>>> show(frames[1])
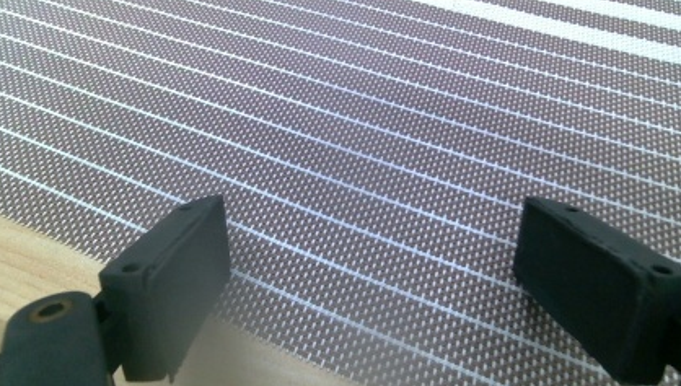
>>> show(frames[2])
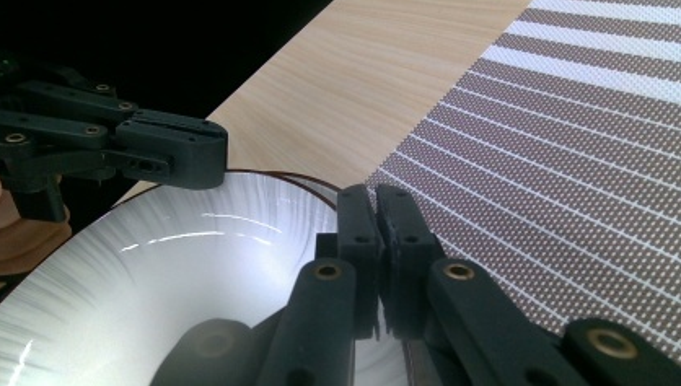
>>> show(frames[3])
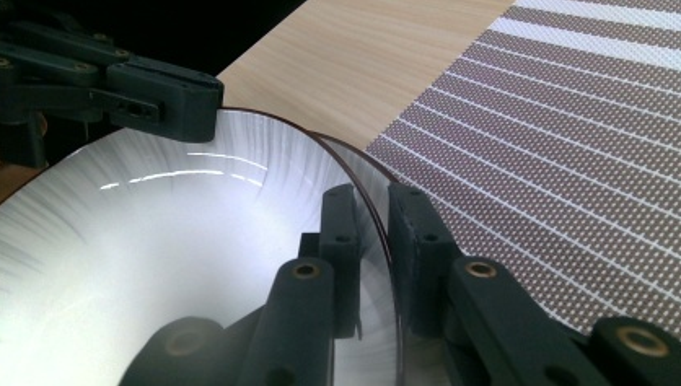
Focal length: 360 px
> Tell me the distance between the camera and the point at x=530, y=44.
About 7.1 inches.
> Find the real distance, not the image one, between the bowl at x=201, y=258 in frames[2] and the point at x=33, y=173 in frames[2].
~3.1 inches
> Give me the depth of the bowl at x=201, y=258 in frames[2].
It's roughly 7.0 inches from the lens.
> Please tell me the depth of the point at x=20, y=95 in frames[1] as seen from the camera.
I'd estimate 5.3 inches.
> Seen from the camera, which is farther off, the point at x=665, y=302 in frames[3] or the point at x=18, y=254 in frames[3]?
The point at x=18, y=254 in frames[3], by depth.
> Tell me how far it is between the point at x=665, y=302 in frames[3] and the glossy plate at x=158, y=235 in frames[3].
Approximately 8.0 inches.
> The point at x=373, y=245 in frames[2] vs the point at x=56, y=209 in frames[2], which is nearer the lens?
Should be the point at x=373, y=245 in frames[2].
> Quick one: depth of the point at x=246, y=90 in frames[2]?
Roughly 11.4 inches.
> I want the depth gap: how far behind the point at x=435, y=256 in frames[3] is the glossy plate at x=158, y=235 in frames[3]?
It's 4.0 inches farther away.
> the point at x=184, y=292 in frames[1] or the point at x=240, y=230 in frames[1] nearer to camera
Closer: the point at x=184, y=292 in frames[1]
